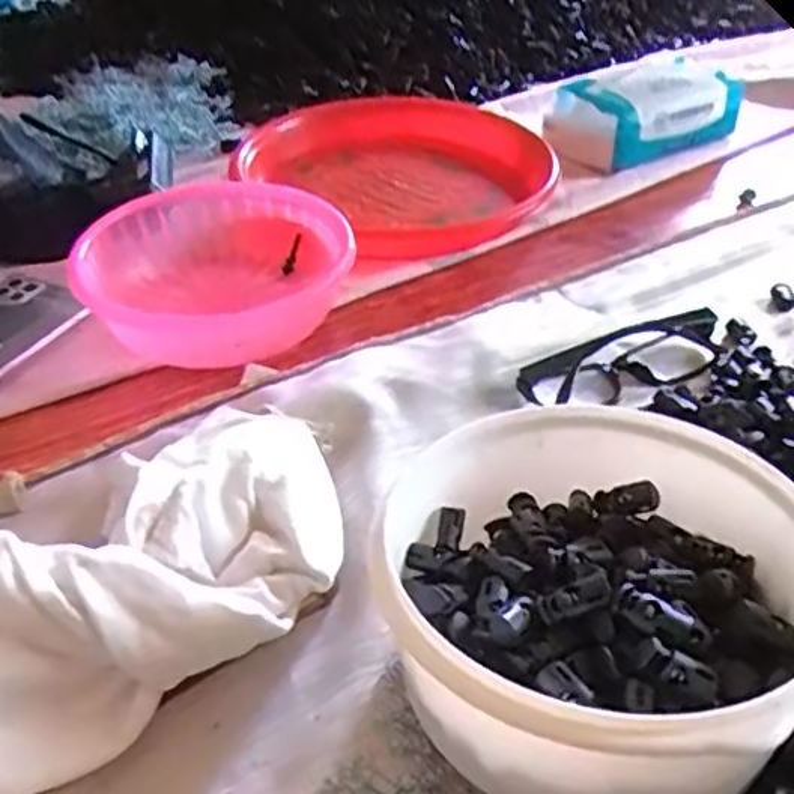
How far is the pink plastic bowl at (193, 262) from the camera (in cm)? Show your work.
Edge pixels: (67, 261), (355, 259)
Real span ≈ 20.3 cm
Span in the image = √((355 − 67)² + (261 − 259)²) = 288 px
Focal length ≈ 850 px
Distance from the camera = focal length × real span ÷ span in the image = 850 × 20.3 ÷ 288 = 59.9 cm
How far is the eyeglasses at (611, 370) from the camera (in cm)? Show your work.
Edge pixels: (517, 390), (714, 330)
Real span ≈ 11.9 cm
Span in the image = √((714 − 517)² + (390 − 330)²) = 206 px
Distance from the camera = focal length × real span ÷ span in the image = 850 × 11.9 ÷ 206 = 49.1 cm
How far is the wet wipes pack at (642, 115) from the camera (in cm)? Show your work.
Edge pixels: (543, 136), (743, 89)
Real span ≈ 18.1 cm
Span in the image = √((743 − 543)² + (136 − 89)²) = 205 px
Distance from the camera = focal length × real span ÷ span in the image = 850 × 18.1 ÷ 205 = 75.0 cm
